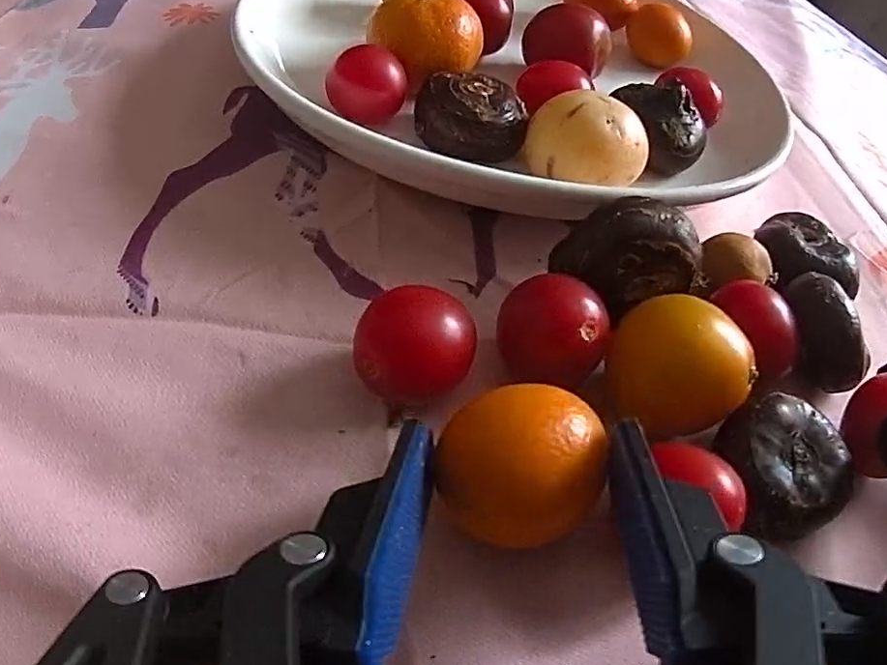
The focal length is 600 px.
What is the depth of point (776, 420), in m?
0.139
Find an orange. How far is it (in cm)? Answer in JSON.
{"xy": [518, 470], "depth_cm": 11.1}
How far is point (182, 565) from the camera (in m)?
0.104
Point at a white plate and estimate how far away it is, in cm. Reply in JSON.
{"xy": [304, 12], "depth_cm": 25.2}
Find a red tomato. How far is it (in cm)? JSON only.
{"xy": [551, 326], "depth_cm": 14.3}
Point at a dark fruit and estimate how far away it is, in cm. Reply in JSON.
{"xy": [787, 452], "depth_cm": 13.5}
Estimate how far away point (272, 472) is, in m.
0.127
